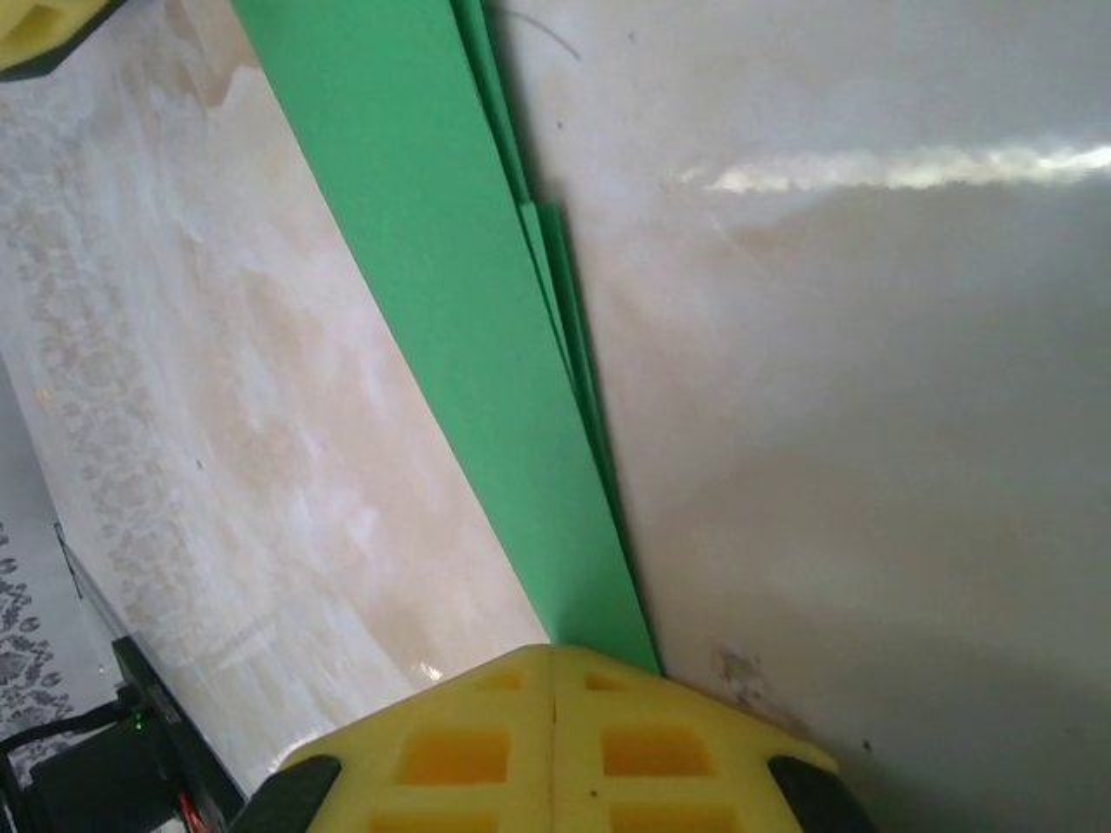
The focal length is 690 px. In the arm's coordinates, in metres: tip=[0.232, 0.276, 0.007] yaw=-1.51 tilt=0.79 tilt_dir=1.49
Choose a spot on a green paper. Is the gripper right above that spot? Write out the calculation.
Green paper: pixel (372, 82)
Going straight down, the gripper lands at: (565, 678)
Error right in the image: about -0.027 m
Error up in the image: about 0.076 m
Image right, in the arm's axes = (cos(yaw), sin(yaw)) = (cos(-1.51), sin(-1.51)) = (0.061, -0.998)
Image up, in the arm's axes = (-sin(yaw), cos(yaw)) = (0.998, 0.061)
Move = error right * image right + error up * image up = -0.027 * (0.061, -0.998) + 0.076 * (0.998, 0.061) = (0.074, 0.032) m
Target = tip + move = (0.232, 0.276) + (0.074, 0.032) = (0.306, 0.308) m
Distance to move = sqrt(0.074^2 + 0.032^2) = 0.081 m
Lined up (within 0.02 m)? 0.081 >= 0.02, so no
